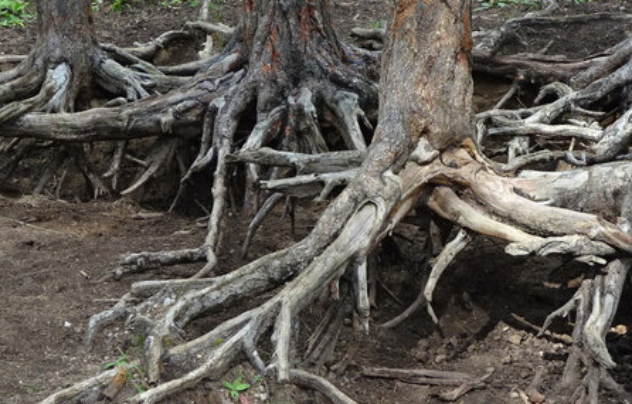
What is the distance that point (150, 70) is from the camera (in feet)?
29.7

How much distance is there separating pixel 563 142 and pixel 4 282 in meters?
3.66

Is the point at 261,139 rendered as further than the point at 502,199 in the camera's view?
Yes

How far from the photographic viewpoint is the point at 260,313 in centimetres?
545

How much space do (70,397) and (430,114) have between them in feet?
7.82

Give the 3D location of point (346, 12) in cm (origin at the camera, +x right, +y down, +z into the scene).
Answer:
(29, -179, 1040)

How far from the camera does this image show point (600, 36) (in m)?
9.33

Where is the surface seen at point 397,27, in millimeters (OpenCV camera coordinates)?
(442, -945, 5966)

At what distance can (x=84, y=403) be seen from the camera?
16.5 ft

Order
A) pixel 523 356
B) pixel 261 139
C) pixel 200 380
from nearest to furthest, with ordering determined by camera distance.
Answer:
pixel 200 380 < pixel 523 356 < pixel 261 139

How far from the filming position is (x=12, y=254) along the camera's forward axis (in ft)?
22.9

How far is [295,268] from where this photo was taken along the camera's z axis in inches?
227

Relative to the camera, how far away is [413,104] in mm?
5973

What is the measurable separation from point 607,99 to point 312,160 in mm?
2364

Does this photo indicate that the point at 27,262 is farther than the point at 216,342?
Yes

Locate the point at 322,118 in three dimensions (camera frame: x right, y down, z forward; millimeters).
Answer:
(47, -598, 7917)

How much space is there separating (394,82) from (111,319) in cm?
196

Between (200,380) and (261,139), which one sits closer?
(200,380)

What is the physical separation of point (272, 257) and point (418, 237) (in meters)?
1.81

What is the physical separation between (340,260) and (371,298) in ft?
3.01

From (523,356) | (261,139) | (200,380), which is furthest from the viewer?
(261,139)

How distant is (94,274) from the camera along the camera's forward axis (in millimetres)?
6635

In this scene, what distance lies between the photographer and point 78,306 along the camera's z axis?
613 cm
